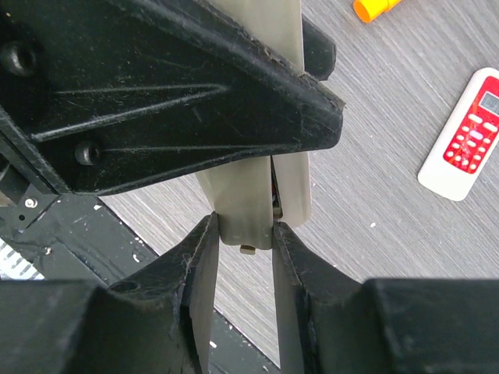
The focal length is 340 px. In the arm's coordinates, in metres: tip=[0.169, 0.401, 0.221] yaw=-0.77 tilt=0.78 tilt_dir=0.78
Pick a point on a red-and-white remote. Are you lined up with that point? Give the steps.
Red-and-white remote: pixel (492, 97)
Spot straight below the gripper: (245, 226)
Offset right in the image ≈ 0.250 m
Offset up in the image ≈ 0.091 m
Image right, in the arm's axes = (cos(yaw), sin(yaw)) = (cos(-0.77), sin(-0.77)) = (0.718, -0.696)
Image up, in the arm's axes = (-sin(yaw), cos(yaw)) = (0.696, 0.718)
Move = offset right * image right + offset up * image up = 0.250 * (0.718, -0.696) + 0.091 * (0.696, 0.718) = (0.243, -0.109) m
Goal = tip + move = (0.169, 0.401) + (0.243, -0.109) = (0.412, 0.292) m
Length of the move = sqrt(0.243^2 + (-0.109)^2) = 0.266 m
Lined up (within 0.02 m)? 0.266 >= 0.02, so no
